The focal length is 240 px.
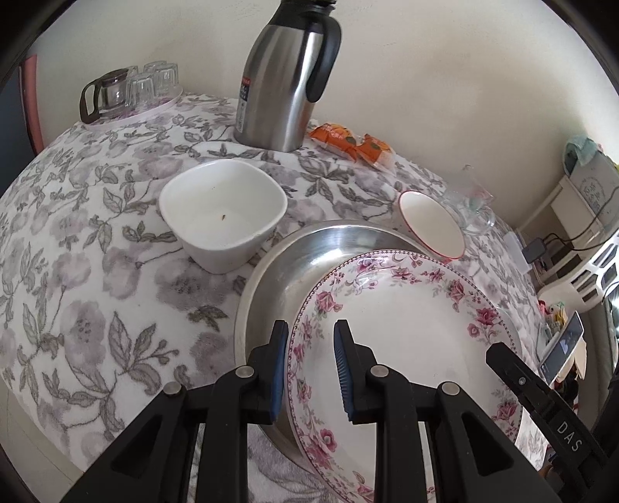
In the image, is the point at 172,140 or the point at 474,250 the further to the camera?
the point at 474,250

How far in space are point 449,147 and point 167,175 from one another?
620 mm

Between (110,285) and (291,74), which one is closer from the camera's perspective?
(110,285)

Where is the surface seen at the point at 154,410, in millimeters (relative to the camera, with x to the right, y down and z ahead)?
(-49, 46, 53)

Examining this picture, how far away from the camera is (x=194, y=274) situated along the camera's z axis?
0.705 feet

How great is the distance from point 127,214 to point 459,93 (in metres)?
0.676

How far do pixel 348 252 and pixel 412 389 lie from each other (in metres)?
0.167

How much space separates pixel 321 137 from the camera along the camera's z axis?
37.3 cm

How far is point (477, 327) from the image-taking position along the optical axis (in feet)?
0.514

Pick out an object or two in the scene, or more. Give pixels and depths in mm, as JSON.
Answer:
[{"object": "square white bowl", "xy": [222, 211], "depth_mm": 260}, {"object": "floral plate", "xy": [406, 329], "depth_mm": 162}]

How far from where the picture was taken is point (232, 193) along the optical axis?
0.823ft

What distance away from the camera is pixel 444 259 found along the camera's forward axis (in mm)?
245

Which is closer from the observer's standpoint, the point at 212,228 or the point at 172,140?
the point at 212,228

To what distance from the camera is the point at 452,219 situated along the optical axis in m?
0.298

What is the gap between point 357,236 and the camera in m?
0.229

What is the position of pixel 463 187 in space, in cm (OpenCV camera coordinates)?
(26.0, -13.1, 32.1)

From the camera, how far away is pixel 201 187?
22.7 centimetres

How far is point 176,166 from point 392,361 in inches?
13.25
